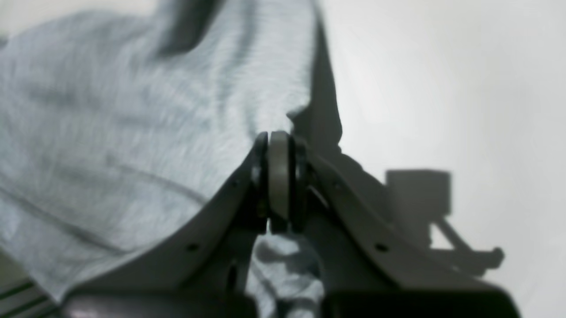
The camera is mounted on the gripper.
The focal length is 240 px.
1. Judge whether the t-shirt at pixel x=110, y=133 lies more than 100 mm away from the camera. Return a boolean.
True
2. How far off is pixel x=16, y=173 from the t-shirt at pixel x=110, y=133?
Around 135 mm.
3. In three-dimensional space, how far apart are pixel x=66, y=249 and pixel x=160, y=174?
Around 147 mm.
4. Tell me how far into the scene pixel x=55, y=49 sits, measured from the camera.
Around 244 mm.
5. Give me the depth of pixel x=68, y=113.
Around 252 mm.
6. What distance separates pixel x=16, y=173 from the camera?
Around 268 mm.
